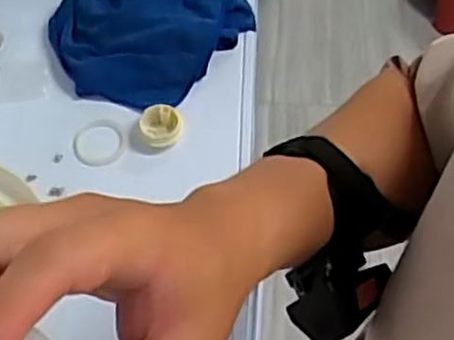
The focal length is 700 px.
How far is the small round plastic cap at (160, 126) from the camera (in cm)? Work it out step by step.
Opposite edges: (160, 104), (160, 149)
Real size ≈ 4.7 cm
Size in pixels = 149 − 104 = 45 px
Depth = focal length × real size ÷ size in pixels = 700 × 4.7 ÷ 45 = 73.1 cm
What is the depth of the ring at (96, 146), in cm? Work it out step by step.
Opposite edges: (72, 143), (126, 143)
Real size ≈ 5.7 cm
Size in pixels = 126 − 72 = 54 px
Depth = focal length × real size ÷ size in pixels = 700 × 5.7 ÷ 54 = 73.9 cm
